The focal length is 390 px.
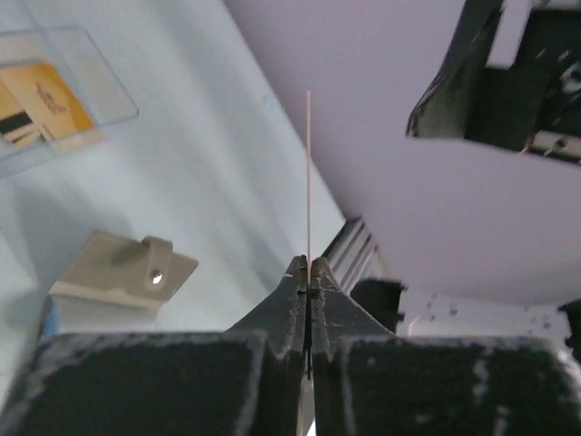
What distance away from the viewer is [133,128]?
46.6 cm

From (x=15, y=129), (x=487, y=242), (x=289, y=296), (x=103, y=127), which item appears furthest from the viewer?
(x=487, y=242)

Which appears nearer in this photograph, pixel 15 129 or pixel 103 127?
pixel 15 129

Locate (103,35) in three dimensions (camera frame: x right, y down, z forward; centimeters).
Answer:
(-22.3, -21.7, 47.7)

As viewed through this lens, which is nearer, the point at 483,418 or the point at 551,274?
the point at 483,418

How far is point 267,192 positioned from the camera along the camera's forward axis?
2.026ft

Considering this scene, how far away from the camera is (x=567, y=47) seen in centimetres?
21.0

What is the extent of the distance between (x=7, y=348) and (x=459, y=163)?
2.196 ft

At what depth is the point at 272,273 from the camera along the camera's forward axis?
56.6cm

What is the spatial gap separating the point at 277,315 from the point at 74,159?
0.382 meters

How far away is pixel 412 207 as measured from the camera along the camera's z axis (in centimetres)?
76.3

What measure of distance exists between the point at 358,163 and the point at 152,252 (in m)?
0.519

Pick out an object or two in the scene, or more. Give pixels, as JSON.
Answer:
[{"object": "clear box", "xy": [104, 86]}]

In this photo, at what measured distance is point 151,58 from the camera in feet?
1.718

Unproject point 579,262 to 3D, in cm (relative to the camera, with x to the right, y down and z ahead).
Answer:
(52.2, 7.9, 66.7)

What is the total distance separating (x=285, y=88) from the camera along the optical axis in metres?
0.758

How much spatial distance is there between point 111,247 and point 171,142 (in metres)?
0.209

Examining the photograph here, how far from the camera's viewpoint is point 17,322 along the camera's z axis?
319 mm
